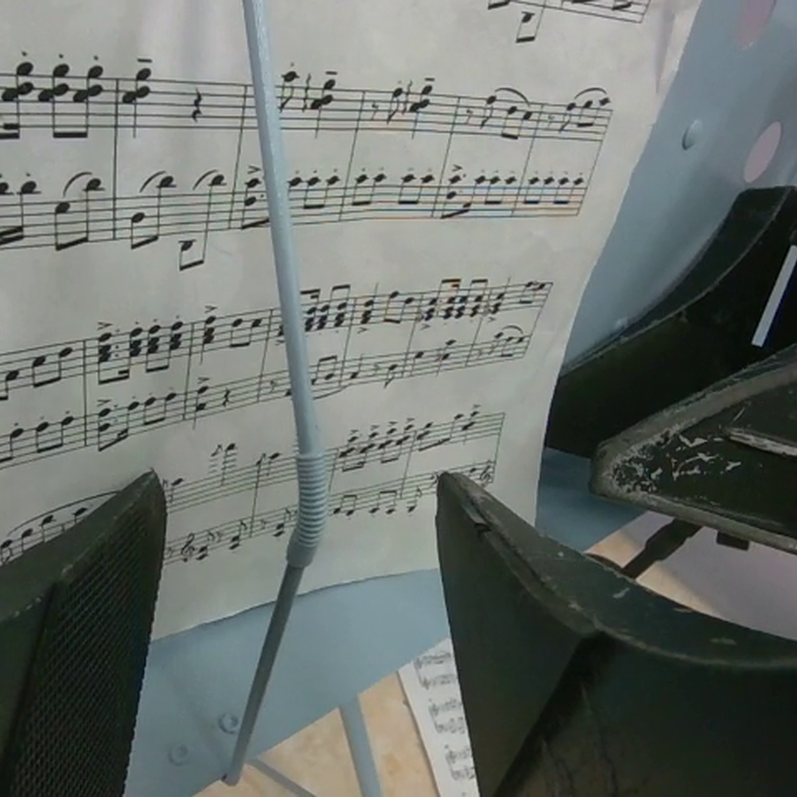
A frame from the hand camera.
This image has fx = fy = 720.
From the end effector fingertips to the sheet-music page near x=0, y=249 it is 2.9 inches.
